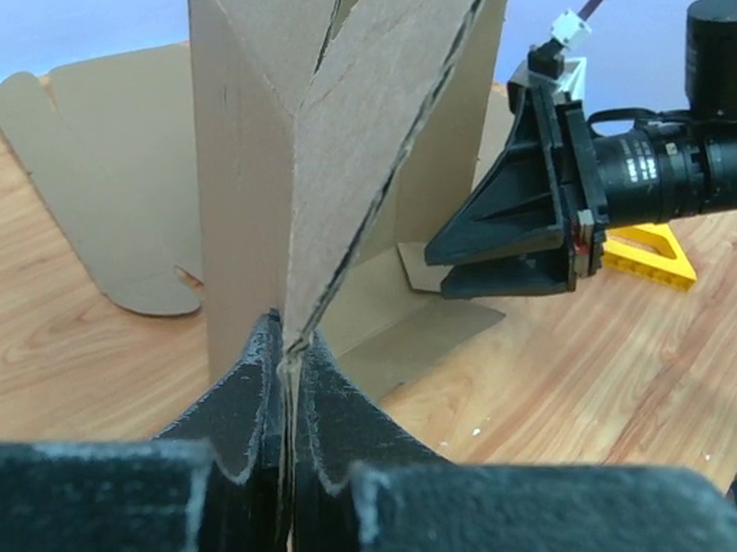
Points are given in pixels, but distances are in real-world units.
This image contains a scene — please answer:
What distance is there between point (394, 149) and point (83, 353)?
1.172ft

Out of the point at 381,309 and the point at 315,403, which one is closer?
the point at 315,403

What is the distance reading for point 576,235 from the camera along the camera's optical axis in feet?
1.188

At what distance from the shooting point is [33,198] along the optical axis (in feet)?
1.593

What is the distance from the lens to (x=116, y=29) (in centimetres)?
67.4

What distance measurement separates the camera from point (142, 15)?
0.690 metres

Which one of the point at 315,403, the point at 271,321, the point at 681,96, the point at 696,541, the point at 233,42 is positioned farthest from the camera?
the point at 681,96

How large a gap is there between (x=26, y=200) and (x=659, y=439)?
51.6cm

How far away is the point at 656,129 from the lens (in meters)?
0.375

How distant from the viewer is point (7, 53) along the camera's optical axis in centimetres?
59.4

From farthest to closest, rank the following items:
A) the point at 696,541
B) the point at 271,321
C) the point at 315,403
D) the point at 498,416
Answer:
the point at 498,416
the point at 271,321
the point at 315,403
the point at 696,541

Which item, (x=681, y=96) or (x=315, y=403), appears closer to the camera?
(x=315, y=403)

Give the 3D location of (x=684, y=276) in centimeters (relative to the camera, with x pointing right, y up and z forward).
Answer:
(27.7, 0.0, 58.1)

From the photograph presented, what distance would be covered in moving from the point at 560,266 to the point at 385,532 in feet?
1.290

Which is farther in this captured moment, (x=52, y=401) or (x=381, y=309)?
(x=381, y=309)

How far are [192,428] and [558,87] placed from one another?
368mm

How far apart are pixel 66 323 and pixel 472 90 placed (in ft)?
1.107

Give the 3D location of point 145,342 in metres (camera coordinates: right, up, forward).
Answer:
(-0.154, -0.046, 0.413)

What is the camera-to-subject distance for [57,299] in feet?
1.379

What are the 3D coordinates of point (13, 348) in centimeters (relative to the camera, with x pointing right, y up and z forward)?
(-23.4, -4.8, 38.4)

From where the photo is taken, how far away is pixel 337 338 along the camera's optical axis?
0.457 meters

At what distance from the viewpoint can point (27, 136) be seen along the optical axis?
536mm

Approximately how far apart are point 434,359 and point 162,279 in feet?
0.692
